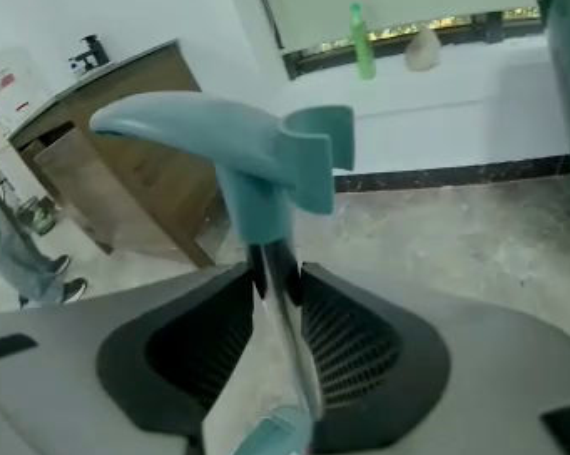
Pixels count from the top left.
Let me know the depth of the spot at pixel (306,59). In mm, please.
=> Approximately 871 millimetres.
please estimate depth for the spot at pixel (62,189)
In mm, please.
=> Approximately 700 millimetres.
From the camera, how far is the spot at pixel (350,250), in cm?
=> Approximately 85.2 centimetres.
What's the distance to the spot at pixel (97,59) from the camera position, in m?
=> Approximately 0.720 metres.
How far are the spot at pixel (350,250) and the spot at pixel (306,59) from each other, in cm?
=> Approximately 76.8 centimetres.
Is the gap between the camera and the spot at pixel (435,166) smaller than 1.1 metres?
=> Yes.
